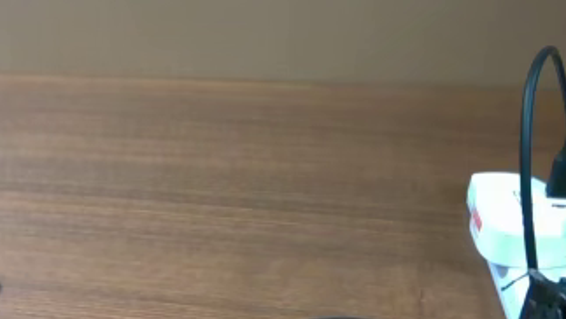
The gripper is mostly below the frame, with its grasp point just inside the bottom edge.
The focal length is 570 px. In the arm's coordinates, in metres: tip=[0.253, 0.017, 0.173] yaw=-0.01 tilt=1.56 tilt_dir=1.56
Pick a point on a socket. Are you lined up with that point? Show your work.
Socket: at (542, 221)
Spot straight below the gripper: below the image
Error right in the image ≈ 0.164 m
Error up in the image ≈ 0.189 m
Image right, in the arm's axes = (cos(yaw), sin(yaw)) = (cos(-0.01), sin(-0.01)) = (1.000, -0.010)
Image up, in the arm's axes = (-sin(yaw), cos(yaw)) = (0.010, 1.000)
Move = error right × image right + error up × image up = 0.164 × (1.000, -0.010) + 0.189 × (0.010, 1.000) = (0.166, 0.187) m
New position = tip + move = (0.253, 0.017) + (0.166, 0.187) = (0.419, 0.204) m
Length of the move = √(0.166² + 0.187²) = 0.250 m
Lined up (within 0.02 m)? 0.250 ≥ 0.02, so no
